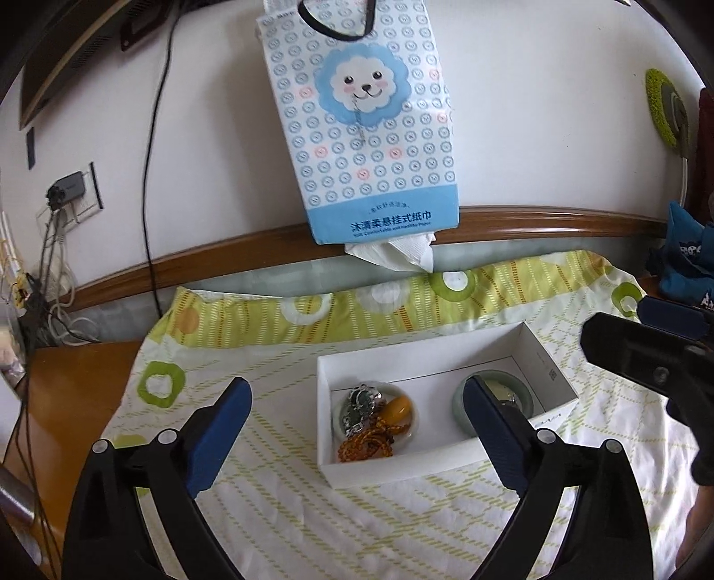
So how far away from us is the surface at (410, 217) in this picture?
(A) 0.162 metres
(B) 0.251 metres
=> B
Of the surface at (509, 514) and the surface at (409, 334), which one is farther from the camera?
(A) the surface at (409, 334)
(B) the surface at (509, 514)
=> A
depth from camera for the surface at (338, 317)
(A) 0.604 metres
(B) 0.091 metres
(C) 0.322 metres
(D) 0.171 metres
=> C
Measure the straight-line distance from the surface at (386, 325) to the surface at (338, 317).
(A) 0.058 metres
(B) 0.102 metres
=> A
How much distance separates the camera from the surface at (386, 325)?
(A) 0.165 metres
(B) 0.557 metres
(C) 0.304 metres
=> C
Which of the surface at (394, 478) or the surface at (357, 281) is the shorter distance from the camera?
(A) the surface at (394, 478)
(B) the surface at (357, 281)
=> A
